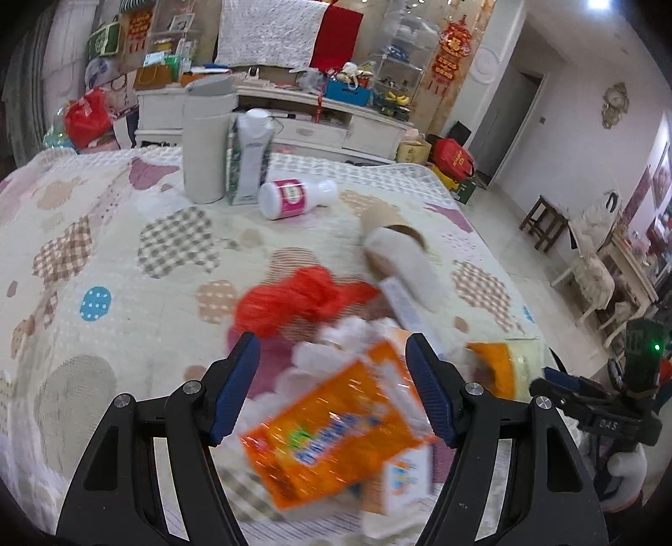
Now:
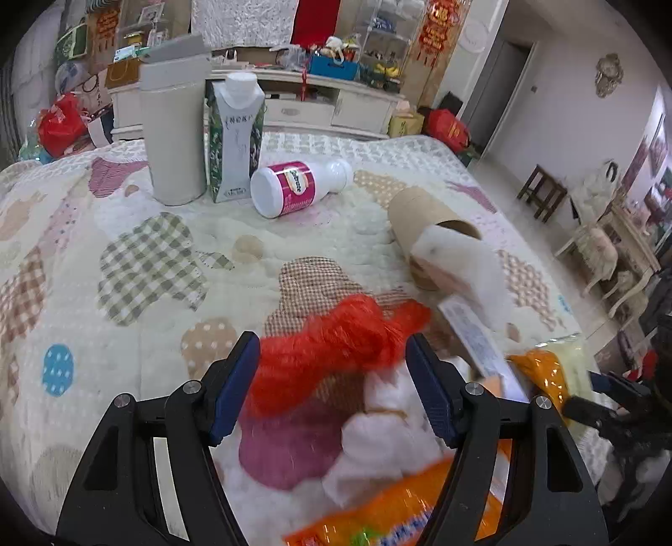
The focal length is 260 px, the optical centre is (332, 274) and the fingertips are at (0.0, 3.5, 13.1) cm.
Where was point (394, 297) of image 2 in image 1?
[352, 280]
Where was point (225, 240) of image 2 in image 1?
[236, 231]
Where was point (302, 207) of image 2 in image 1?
[296, 214]
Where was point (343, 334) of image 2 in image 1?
[303, 283]
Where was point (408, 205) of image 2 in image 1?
[371, 214]
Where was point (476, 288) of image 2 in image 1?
[401, 267]
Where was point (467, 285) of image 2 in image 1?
[395, 266]
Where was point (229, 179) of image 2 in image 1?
[243, 188]
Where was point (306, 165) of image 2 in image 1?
[302, 183]
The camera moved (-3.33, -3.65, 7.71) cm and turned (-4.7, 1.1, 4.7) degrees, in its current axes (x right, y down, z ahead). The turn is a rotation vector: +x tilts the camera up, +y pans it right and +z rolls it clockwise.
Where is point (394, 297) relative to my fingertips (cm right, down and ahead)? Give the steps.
Match in image 1: (352, 280)
Lens distortion: small
With the camera's turn undone = (352, 280) rotated by (4.7, -1.1, -4.7) degrees = (347, 257)
Shift in x = 347 - 394 = -47 px
Pixels from centre = 347 - 332 = 15 px
Depth = (focal length × move right - pixels from centre × move ahead) / shift = (260 × (-3.33) - 15 × 7.71) / (-47) = (-865.8 - 115.65) / (-47) = -981.45 / (-47) = 20.9 cm
Right of the camera = (x - centre x) × depth / focal length = (394 - 332) × 20.9 / 260 = 5.0 cm
Down from the camera = (y - centre y) × depth / focal length = (297 - 274) × 20.9 / 260 = 1.8 cm
Offset = (right, down, depth) - fingertips = (5.0, 1.8, 20.9) - (0.0, 3.5, 13.1) = (5.0, -1.7, 7.8) cm
Between the fingers? no
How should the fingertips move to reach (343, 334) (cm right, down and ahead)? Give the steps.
Match in image 1: (303, 283)
Lens distortion: small
With the camera's turn undone = (303, 283) rotated by (4.7, -1.1, -4.7) degrees = (298, 264)
Shift in y = 264 - 334 = -70 px
Pixels from centre = 264 - 274 = -10 px
Depth = (focal length × move down - pixels from centre × move ahead) / shift = (260 × (-3.65) - (-10) × 7.71) / (-70) = (-949 - (-77.1)) / (-70) = -871.9 / (-70) = 12.5 cm
Right of the camera = (x - centre x) × depth / focal length = (343 - 332) × 12.5 / 260 = 0.5 cm
Down from the camera = (y - centre y) × depth / focal length = (334 - 274) × 12.5 / 260 = 2.9 cm
Offset = (right, down, depth) - fingertips = (0.5, 2.9, 12.5) - (0.0, 3.5, 13.1) = (0.5, -0.6, -0.6) cm
Between the fingers? yes
